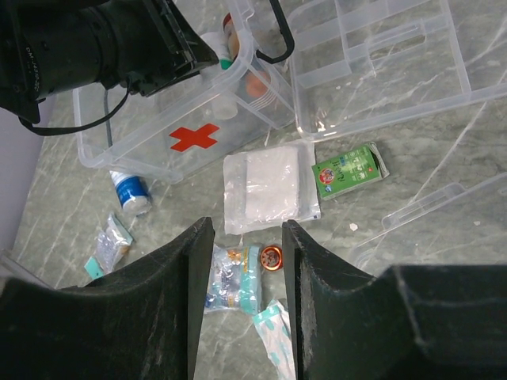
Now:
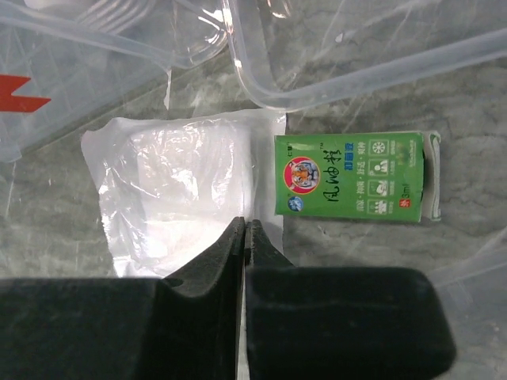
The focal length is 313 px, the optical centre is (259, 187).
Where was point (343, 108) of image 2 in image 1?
[346, 145]
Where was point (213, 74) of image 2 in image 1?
[289, 132]
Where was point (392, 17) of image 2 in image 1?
[366, 110]
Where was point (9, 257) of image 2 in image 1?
[152, 230]
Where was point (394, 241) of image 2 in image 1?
[368, 203]
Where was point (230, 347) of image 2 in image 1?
on the gripper
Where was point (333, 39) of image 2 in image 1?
[343, 118]
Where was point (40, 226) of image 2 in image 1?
[178, 209]
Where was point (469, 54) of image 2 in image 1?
[396, 124]
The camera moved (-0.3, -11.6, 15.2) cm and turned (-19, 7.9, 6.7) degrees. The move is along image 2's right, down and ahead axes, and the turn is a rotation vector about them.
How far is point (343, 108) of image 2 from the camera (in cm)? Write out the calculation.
Same point in image 1: (346, 145)
Lens distortion: small
With the camera's turn undone = (346, 145) rotated by (19, -7.9, -6.7) degrees = (295, 24)
Shift in y = 24 − 108 = -84 px
Pixels from centre = 24 − 187 = -163 px
Depth = (focal length × move down − pixels from centre × move ahead) ÷ shift = (313 × (-11.6) − (-163) × 15.2) ÷ (-84) = (-3630.8 − (-2477.6)) ÷ (-84) = -1153.2 ÷ (-84) = 13.7 cm
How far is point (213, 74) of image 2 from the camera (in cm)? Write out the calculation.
Same point in image 1: (289, 132)
Lens distortion: small
With the camera's turn undone = (289, 132) rotated by (19, -7.9, -6.7) degrees = (232, 13)
Shift in y = 13 − 74 = -61 px
Pixels from centre = 13 − 187 = -174 px
Depth = (focal length × move down − pixels from centre × move ahead) ÷ shift = (313 × (-11.6) − (-174) × 15.2) ÷ (-61) = (-3630.8 − (-2644.8)) ÷ (-61) = -986 ÷ (-61) = 16.2 cm
